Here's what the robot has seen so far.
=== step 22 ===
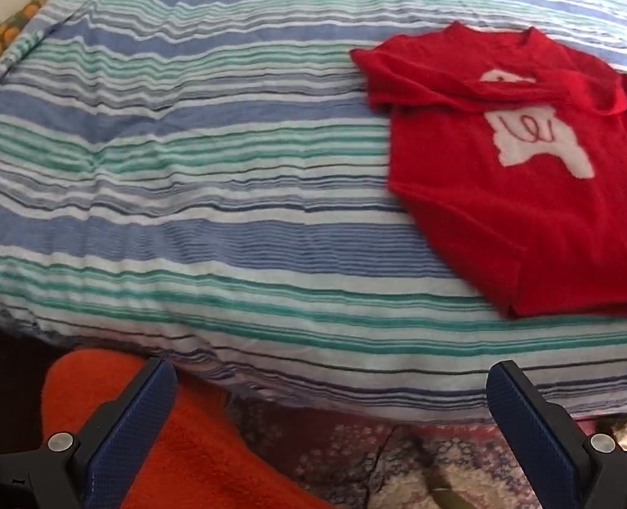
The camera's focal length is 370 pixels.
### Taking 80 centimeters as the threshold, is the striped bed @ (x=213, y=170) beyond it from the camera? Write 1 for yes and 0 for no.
0

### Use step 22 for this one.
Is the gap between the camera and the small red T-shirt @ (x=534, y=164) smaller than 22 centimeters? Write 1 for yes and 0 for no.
0

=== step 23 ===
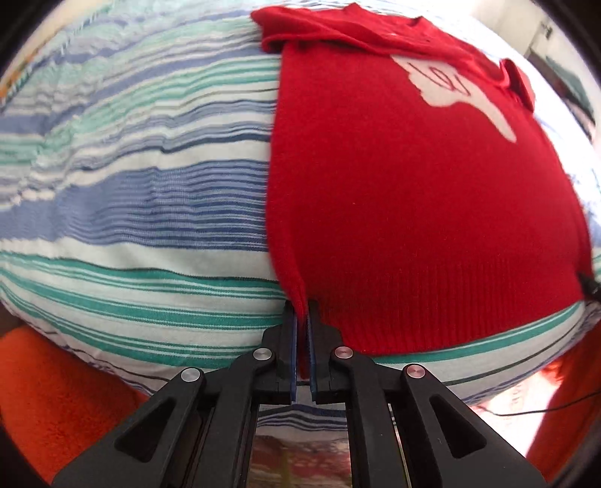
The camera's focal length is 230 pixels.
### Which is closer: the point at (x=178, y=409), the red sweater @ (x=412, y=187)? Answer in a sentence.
Comparing how far the point at (x=178, y=409) and the red sweater @ (x=412, y=187) are from the camera, the nearer is the point at (x=178, y=409).

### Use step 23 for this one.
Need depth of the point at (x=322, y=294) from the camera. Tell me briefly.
The depth of the point at (x=322, y=294) is 12.3 centimeters.

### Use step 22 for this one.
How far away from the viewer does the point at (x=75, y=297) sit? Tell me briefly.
The scene depth at the point at (x=75, y=297) is 32.7 centimeters.

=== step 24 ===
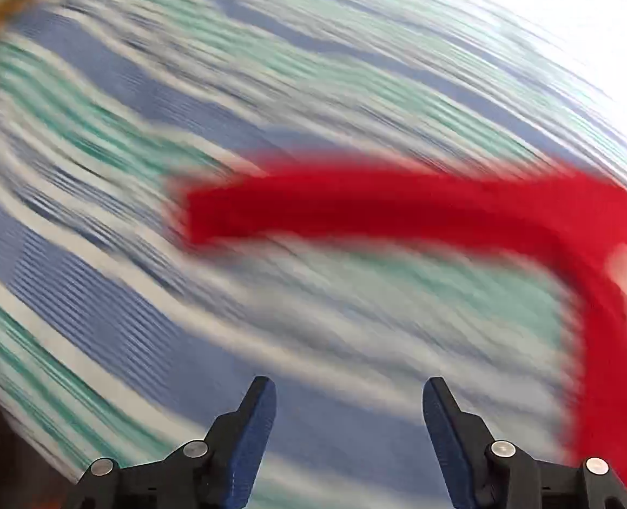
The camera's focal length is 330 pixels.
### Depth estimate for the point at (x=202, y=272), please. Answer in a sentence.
The estimated depth of the point at (x=202, y=272) from the camera is 22.2 centimeters.

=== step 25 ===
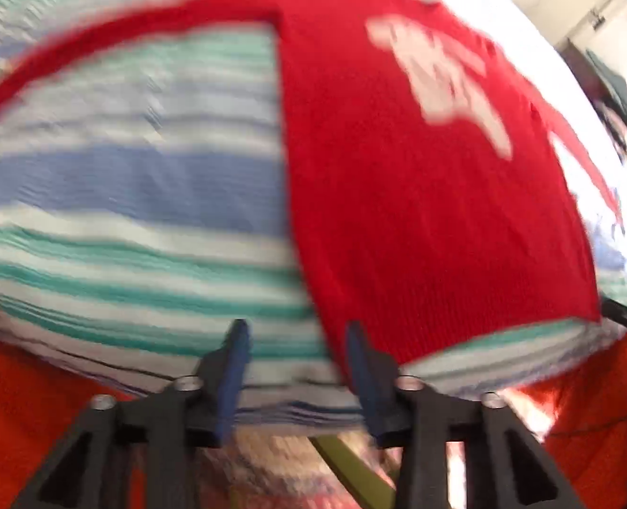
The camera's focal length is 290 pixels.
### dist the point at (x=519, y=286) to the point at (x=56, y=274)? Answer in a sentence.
In the real scene, the point at (x=519, y=286) and the point at (x=56, y=274) are separated by 30.2 centimeters, point to point.

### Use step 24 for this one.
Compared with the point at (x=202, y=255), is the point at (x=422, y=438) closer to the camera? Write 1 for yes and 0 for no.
1

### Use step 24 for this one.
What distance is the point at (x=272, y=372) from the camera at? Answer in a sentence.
From the lens, the point at (x=272, y=372) is about 19.1 centimeters away.

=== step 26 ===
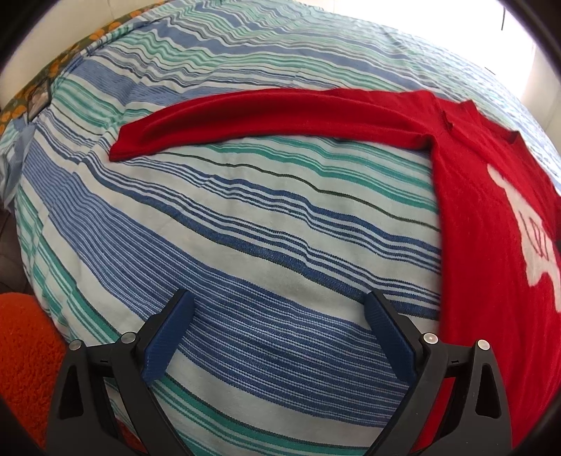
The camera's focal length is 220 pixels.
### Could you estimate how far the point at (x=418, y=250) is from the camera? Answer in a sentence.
The range from the camera to the point at (x=418, y=250) is 12.8 centimeters.

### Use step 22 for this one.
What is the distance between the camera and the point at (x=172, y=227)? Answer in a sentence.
The point at (x=172, y=227) appears at a camera distance of 35.9 centimeters.

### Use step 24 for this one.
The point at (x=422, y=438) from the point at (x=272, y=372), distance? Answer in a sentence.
The vector from the point at (x=422, y=438) to the point at (x=272, y=372) has a length of 10.3 centimeters.

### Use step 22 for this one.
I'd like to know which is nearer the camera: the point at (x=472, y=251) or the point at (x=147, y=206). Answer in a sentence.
Weighing the point at (x=472, y=251) against the point at (x=147, y=206) for camera distance, the nearer is the point at (x=472, y=251).

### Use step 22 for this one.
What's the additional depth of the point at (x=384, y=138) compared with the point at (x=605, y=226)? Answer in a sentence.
The point at (x=384, y=138) is farther from the camera than the point at (x=605, y=226) by 12.2 centimeters.

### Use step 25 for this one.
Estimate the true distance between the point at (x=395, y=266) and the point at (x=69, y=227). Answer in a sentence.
The distance of the point at (x=395, y=266) from the point at (x=69, y=227) is about 19.7 centimeters.

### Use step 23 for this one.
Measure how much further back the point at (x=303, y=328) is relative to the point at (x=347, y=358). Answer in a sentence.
The difference in camera distance, the point at (x=303, y=328) minus the point at (x=347, y=358), is 2.7 centimeters.

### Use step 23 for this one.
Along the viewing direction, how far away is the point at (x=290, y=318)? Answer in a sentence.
Seen from the camera, the point at (x=290, y=318) lies at a depth of 10.3 centimeters.

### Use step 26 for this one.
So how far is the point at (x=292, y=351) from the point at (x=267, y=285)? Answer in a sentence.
Between the point at (x=292, y=351) and the point at (x=267, y=285), the distance is 4.1 centimeters.

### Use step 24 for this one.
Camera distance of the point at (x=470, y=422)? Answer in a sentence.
From the lens, the point at (x=470, y=422) is about 7.5 centimeters away.

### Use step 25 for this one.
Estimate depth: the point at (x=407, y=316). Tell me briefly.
The scene depth at the point at (x=407, y=316) is 14.3 centimeters.

